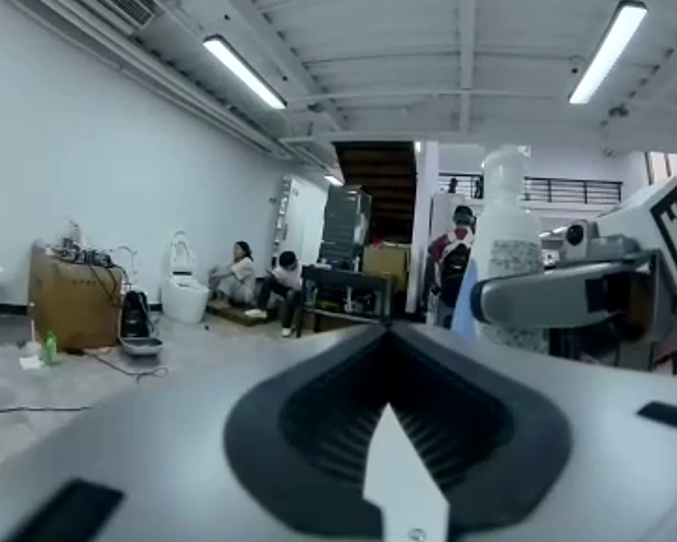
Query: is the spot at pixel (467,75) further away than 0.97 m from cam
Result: Yes
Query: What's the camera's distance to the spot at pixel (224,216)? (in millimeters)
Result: 4130 mm
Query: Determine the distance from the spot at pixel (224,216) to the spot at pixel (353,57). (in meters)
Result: 2.934 m
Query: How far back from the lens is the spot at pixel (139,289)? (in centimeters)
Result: 259.4 cm
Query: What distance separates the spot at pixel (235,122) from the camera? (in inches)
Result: 131.2 in
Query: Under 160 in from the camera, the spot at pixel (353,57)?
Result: Yes
